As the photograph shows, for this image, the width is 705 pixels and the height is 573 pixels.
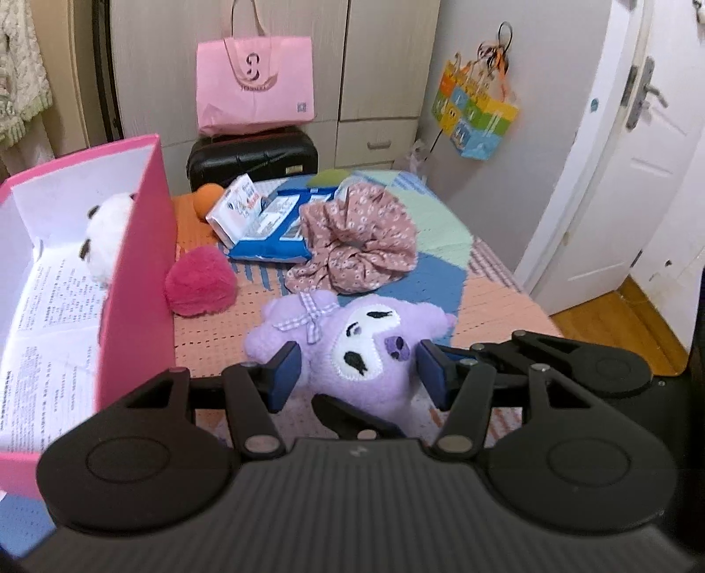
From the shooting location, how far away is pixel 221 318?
9.93 inches

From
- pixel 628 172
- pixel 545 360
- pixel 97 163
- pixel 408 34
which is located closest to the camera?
pixel 545 360

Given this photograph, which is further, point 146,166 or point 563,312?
point 563,312

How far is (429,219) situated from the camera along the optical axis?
38.5 cm

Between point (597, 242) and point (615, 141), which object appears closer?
point (615, 141)

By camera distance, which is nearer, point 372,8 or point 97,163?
point 97,163

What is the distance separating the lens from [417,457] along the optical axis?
53mm

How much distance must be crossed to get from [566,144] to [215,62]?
92.8 cm

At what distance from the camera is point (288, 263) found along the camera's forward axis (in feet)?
1.010

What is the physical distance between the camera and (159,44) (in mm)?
617

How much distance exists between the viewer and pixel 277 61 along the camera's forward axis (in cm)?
74.1

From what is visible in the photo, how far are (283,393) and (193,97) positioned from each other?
97.9 cm

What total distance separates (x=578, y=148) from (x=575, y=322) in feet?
2.799

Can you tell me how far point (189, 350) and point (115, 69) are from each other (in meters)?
0.906

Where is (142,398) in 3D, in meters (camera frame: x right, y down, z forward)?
(-0.062, 0.037, 0.075)

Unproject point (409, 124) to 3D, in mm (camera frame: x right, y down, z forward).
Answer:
(210, -587, 1202)

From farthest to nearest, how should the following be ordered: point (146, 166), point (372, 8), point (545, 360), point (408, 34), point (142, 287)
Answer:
point (408, 34)
point (372, 8)
point (146, 166)
point (142, 287)
point (545, 360)

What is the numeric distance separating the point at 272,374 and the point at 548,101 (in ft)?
2.944

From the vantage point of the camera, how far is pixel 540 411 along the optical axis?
65 millimetres

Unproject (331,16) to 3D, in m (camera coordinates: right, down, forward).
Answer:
(-0.077, -0.783, 0.783)

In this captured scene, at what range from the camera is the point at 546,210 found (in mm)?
772

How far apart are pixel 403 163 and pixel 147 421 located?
4.259 feet

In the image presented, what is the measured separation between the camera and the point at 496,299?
300 mm
